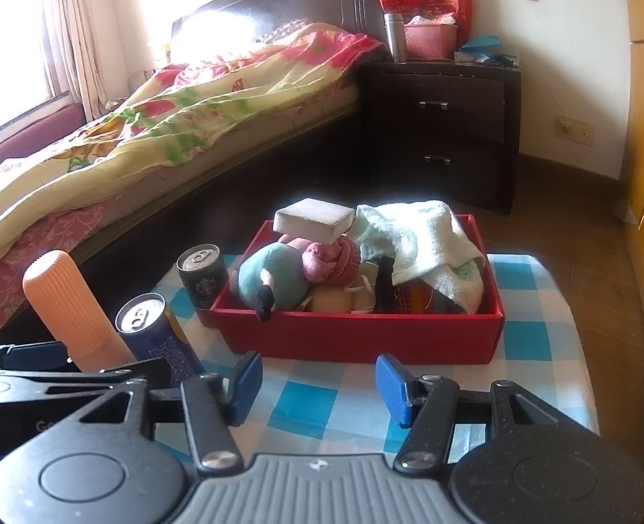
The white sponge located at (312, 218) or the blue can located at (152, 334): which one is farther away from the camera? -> white sponge
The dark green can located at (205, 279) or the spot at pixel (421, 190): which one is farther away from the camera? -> spot at pixel (421, 190)
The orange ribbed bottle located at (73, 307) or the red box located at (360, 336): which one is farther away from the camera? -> red box
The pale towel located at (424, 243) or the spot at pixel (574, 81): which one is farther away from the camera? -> spot at pixel (574, 81)
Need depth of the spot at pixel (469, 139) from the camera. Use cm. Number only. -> 92
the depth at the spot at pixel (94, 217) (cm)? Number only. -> 48
